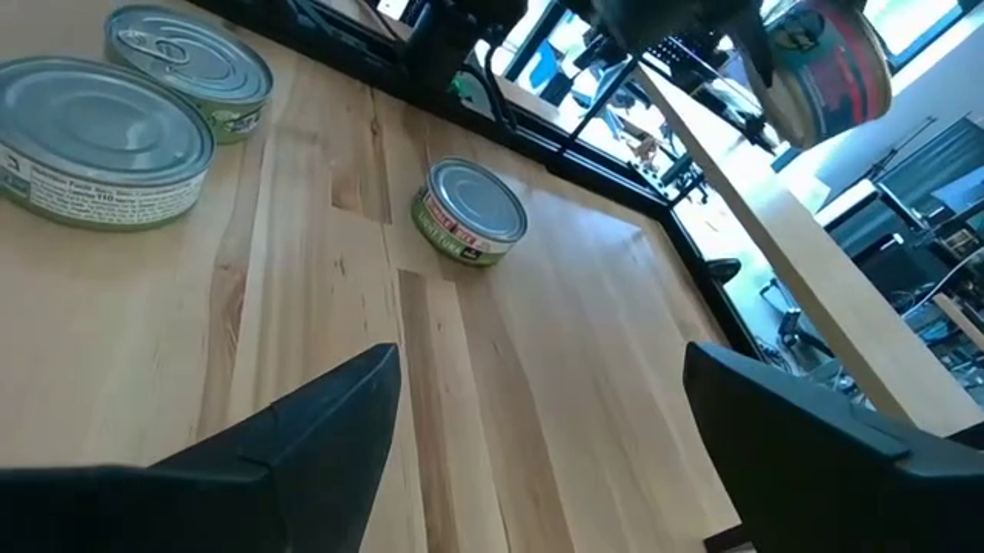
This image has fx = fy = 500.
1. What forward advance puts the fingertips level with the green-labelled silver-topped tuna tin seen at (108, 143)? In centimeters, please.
Around 13.4 centimetres to go.
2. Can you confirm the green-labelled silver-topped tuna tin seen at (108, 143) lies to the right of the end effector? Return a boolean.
false
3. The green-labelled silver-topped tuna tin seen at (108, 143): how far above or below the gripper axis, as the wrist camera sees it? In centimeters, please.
3.4 centimetres up in the wrist view.
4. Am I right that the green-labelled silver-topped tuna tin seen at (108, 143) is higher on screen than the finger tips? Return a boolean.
True.
